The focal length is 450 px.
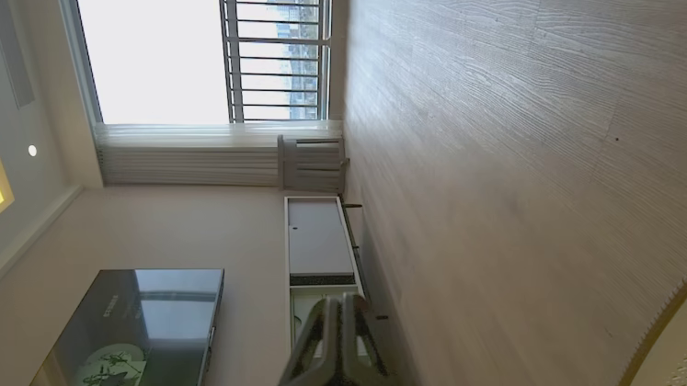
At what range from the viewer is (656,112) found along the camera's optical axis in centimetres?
60.2

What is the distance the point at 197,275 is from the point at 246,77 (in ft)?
6.894

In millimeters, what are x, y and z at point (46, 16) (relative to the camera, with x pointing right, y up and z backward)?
(-2348, 1399, -3613)

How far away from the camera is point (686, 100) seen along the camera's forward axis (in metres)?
0.554

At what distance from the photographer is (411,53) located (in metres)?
1.777

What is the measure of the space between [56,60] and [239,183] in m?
1.774

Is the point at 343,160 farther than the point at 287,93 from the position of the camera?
No

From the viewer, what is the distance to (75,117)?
389.5cm

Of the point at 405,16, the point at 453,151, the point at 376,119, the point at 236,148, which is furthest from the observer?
the point at 236,148

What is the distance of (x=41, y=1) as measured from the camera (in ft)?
11.730

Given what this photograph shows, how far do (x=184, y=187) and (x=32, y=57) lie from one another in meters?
1.573

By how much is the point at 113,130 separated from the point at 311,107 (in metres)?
1.816

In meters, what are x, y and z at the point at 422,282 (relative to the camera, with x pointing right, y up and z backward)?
(0.292, -0.332, -1.659)

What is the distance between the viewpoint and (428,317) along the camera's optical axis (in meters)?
1.590

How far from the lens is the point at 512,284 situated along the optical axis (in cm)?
99.4

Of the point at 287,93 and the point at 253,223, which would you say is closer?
the point at 253,223

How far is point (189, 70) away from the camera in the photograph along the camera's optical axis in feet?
13.583

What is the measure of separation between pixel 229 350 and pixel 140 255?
3.908ft

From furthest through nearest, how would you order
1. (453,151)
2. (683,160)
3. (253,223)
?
1. (253,223)
2. (453,151)
3. (683,160)

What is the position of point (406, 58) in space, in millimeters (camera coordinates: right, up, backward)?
(248, 534, -1862)

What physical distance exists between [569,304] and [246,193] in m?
3.288

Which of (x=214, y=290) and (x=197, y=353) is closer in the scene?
(x=197, y=353)

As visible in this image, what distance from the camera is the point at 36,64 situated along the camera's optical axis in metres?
3.726
